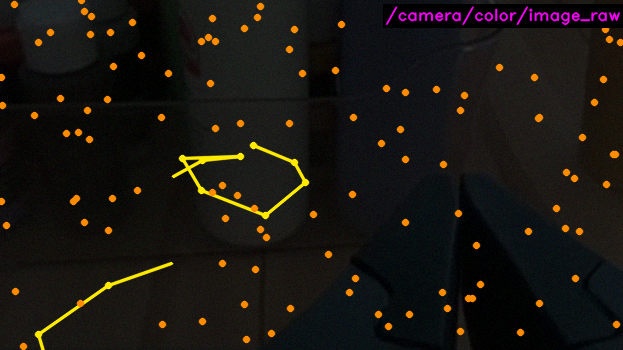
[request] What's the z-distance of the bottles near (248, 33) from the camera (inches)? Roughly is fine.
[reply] 10 in
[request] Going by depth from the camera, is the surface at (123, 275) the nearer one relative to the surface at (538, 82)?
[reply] yes
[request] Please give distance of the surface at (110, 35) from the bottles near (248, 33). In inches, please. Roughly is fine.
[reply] 4 in
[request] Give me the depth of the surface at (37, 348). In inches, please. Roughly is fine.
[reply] 11 in
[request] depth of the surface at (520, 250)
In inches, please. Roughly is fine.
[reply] 3 in
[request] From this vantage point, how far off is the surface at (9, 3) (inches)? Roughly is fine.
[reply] 12 in
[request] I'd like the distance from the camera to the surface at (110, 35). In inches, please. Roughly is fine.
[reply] 12 in
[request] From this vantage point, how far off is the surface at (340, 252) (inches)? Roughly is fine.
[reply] 12 in
